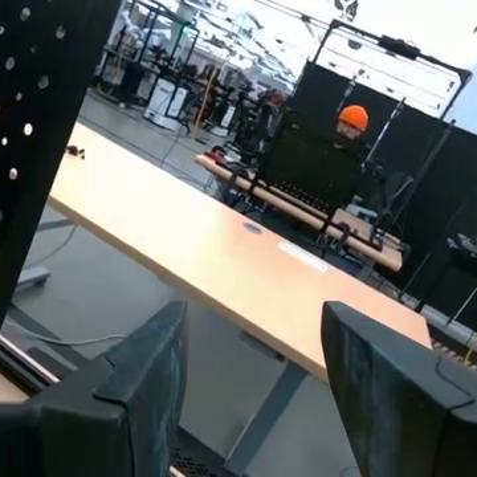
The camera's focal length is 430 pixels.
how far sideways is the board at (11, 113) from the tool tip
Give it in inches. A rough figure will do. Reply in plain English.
The arm's lateral step to align the jaws with the board at (11, 113) is 5 inches left.
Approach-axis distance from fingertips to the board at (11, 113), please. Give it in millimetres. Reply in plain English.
To be level with the board at (11, 113), the gripper must still advance 131 millimetres.
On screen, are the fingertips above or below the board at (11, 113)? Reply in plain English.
The fingertips appear below the board at (11, 113) in the camera image.
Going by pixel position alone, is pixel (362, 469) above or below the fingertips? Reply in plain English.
Pixel (362, 469) appears below the fingertips in the image.
